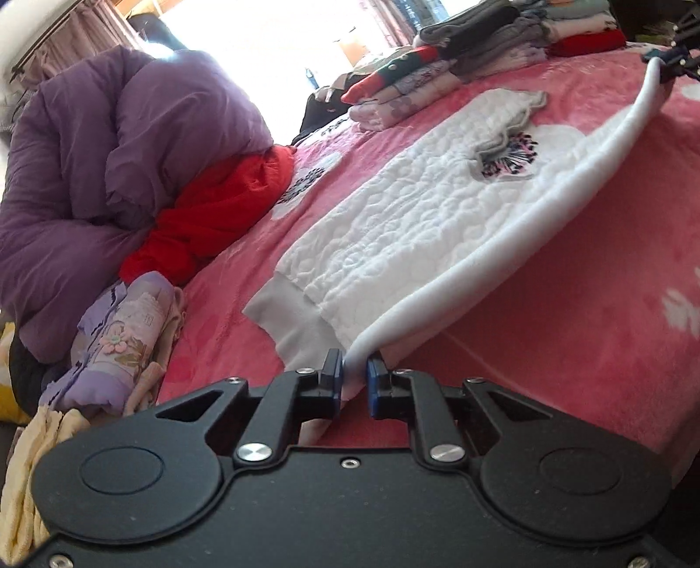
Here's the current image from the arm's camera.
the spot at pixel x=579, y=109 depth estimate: 30.7 centimetres
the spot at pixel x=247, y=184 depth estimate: 61.8 centimetres
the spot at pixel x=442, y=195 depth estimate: 30.0 centimetres
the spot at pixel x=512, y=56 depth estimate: 51.8 centimetres
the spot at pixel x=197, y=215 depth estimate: 56.3 centimetres
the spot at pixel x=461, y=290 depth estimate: 14.6 centimetres
